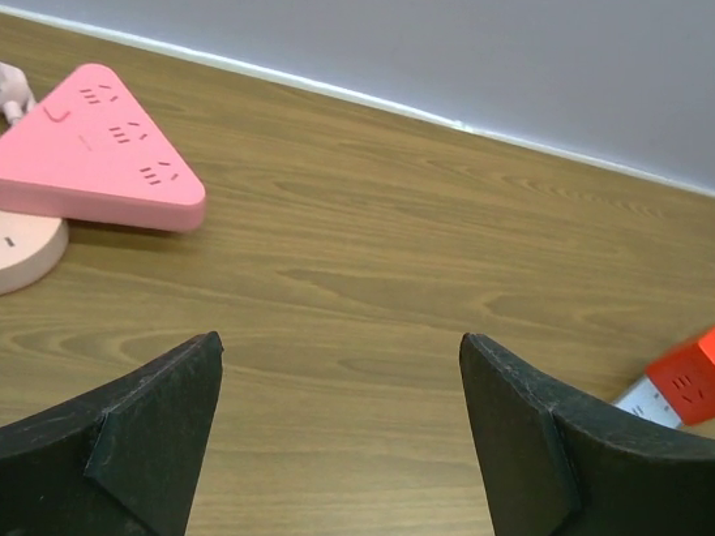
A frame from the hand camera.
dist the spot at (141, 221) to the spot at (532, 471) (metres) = 0.327
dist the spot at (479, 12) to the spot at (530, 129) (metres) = 0.174
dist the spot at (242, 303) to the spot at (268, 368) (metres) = 0.055
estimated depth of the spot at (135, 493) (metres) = 0.092
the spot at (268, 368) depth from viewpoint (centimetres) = 36.2
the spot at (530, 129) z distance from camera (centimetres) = 63.0
